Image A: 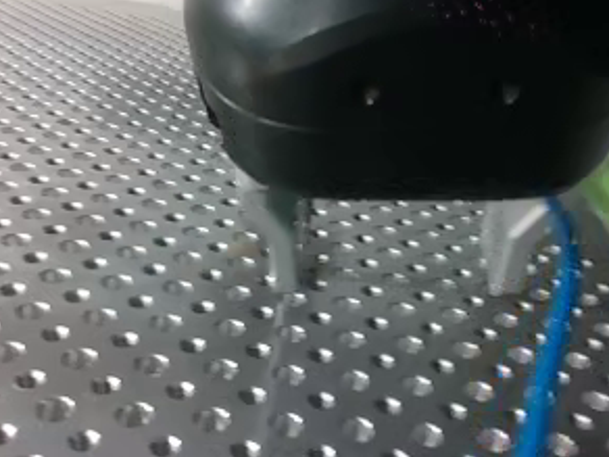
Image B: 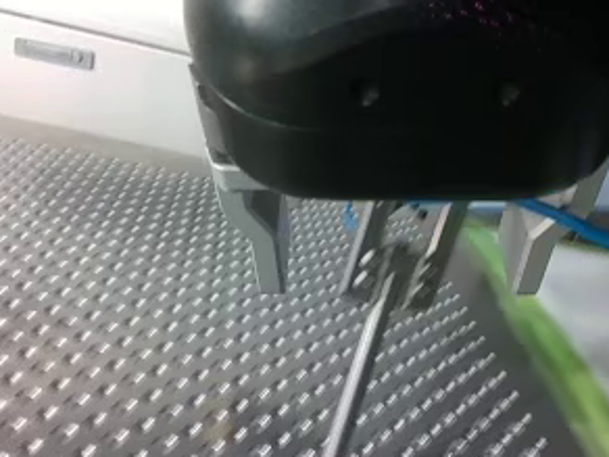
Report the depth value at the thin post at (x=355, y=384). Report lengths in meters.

0.215 m

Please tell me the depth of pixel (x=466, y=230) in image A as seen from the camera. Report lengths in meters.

0.290 m

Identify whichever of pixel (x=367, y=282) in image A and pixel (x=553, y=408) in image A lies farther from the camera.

Pixel (x=367, y=282) in image A

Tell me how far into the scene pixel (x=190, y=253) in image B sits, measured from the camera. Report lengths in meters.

0.444 m

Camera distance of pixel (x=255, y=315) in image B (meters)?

0.383 m

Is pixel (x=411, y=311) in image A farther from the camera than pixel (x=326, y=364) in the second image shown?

No

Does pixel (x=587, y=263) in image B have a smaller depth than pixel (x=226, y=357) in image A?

No

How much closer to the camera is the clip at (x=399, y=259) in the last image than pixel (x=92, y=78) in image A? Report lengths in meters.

0.214 m

